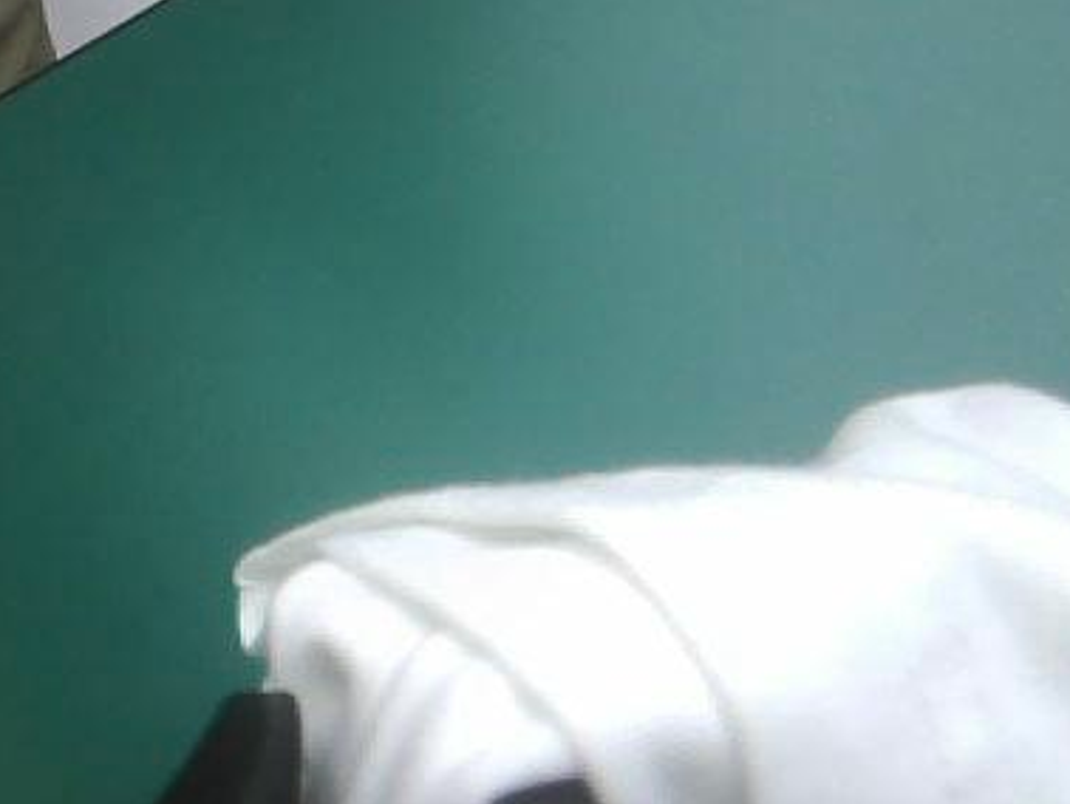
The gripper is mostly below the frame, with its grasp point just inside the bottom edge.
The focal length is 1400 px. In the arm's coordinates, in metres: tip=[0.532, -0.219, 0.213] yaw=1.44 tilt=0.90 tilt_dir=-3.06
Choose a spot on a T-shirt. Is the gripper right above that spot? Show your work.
T-shirt: pixel (663, 661)
Going straight down, the gripper lands at: (386, 790)
Error right in the image ≈ 0.025 m
Error up in the image ≈ 0.004 m
Image right, in the arm's axes = (cos(yaw), sin(yaw)) = (cos(1.44), sin(1.44)) = (0.130, 0.991)
Image up, in the arm's axes = (-sin(yaw), cos(yaw)) = (-0.991, 0.130)
Move = error right * image right + error up * image up = 0.025 * (0.130, 0.991) + 0.004 * (-0.991, 0.130) = (-0.001, 0.025) m
Goal = tip + move = (0.532, -0.219) + (-0.001, 0.025) = (0.531, -0.194) m
Length of the move = sqrt((-0.001)^2 + 0.025^2) = 0.025 m
Lined up (within 0.02 m)? 0.025 >= 0.02, so no
